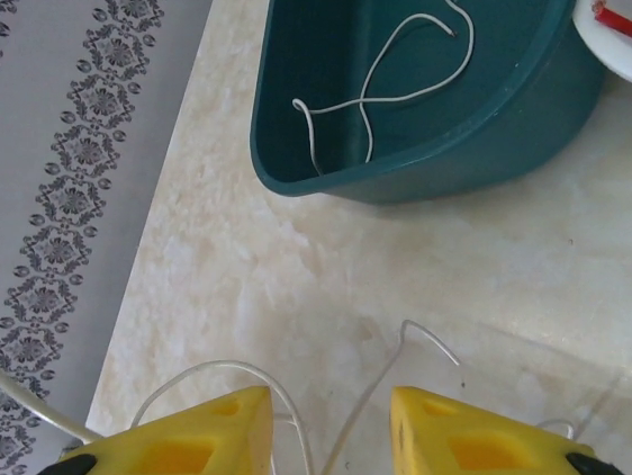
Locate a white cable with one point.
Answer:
[399, 99]

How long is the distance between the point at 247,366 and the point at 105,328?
34.7cm

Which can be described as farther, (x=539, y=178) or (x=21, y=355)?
(x=21, y=355)

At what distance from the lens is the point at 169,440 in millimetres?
71

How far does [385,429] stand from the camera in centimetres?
21.3

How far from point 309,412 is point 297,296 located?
0.07m

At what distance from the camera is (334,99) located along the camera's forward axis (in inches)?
10.57

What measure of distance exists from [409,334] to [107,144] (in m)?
0.46

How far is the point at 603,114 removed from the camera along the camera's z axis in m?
0.17

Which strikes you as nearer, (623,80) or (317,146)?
(623,80)

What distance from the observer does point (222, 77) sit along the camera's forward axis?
448 millimetres

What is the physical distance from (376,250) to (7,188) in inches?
17.14

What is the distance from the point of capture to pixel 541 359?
16.6 cm

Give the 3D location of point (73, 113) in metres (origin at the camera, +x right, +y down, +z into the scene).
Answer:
(-0.272, -0.139, 0.501)

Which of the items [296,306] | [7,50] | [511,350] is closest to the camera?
[511,350]

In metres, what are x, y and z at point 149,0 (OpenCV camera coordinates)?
(-0.197, -0.280, 0.527)

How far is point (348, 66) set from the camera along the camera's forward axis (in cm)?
27.7

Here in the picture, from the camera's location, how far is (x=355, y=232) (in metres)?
0.26
